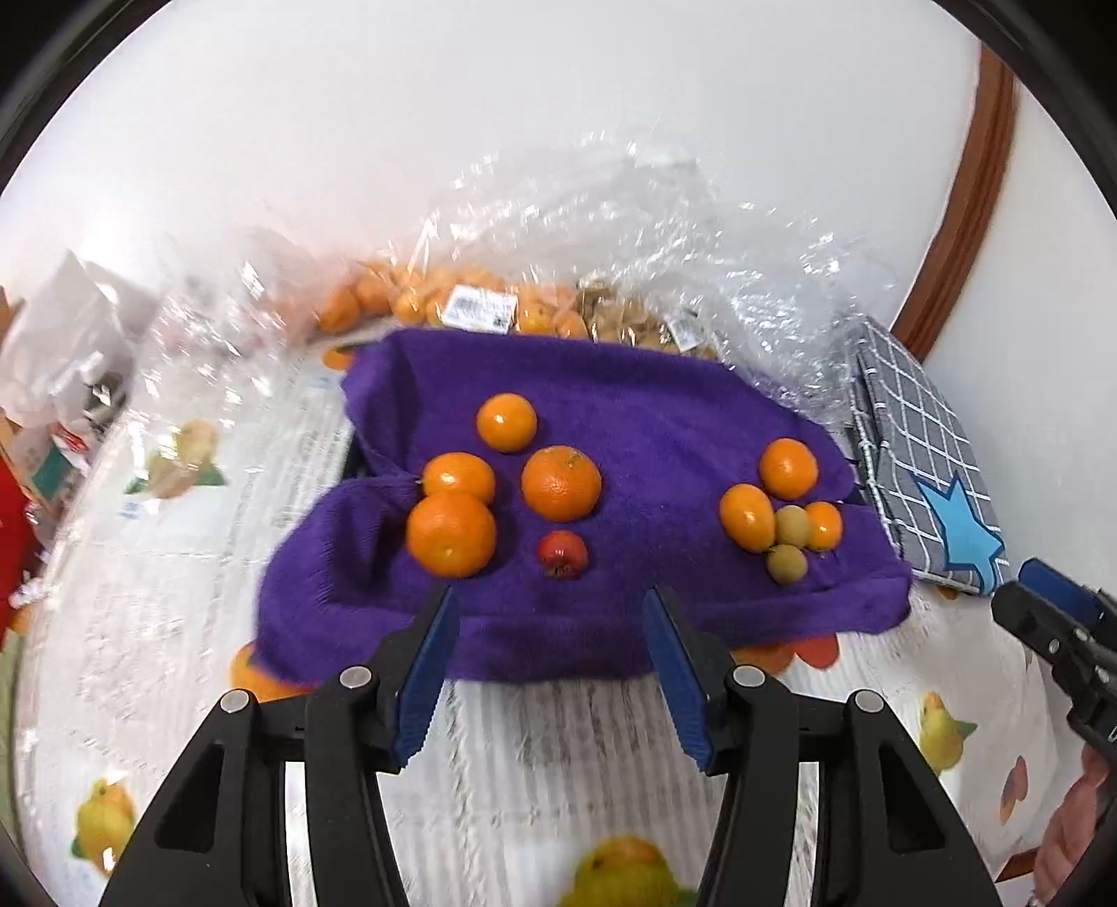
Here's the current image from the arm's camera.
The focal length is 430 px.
Is the red fruit at pixel x=564, y=555 narrower than 1cm or not? Reply YES or NO. Answer: NO
Taking the red fruit at pixel x=564, y=555 as the reference, is the purple towel at pixel x=672, y=430 farther or closer from the camera's point of view? Answer: farther
